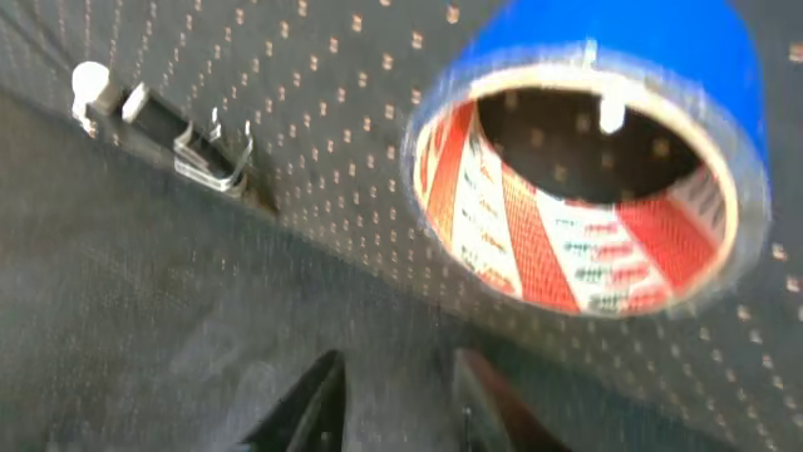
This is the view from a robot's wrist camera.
Operator question: how far should I jog the arm left/right and up/down to center on the tape roll?
[A] right by 6 cm; up by 3 cm
[B] left by 6 cm; up by 3 cm
[C] left by 6 cm; down by 3 cm
[D] right by 6 cm; down by 3 cm
[A]
What is the depth gap between the gripper fingertips and the tape roll, along the approach direction only?
[A] 3 cm
[B] 2 cm
[C] 14 cm
[D] 7 cm
[D]
